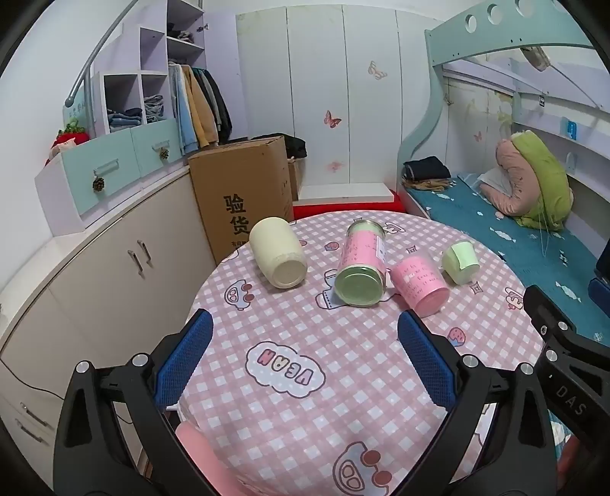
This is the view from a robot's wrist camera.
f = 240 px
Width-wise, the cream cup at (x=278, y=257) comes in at 0.07m.
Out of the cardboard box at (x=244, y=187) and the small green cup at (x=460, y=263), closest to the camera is the small green cup.
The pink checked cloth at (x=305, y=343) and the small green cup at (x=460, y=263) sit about 0.25m from each other.
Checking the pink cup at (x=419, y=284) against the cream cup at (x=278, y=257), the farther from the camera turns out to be the cream cup.
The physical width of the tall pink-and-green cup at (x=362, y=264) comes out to 0.06m.
